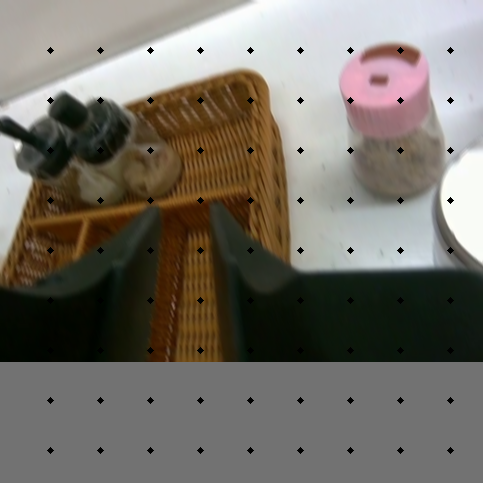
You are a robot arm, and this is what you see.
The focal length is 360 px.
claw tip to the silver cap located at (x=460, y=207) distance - 100 millimeters
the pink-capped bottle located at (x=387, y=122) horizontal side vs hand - Right
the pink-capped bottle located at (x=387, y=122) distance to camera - 200 millimeters
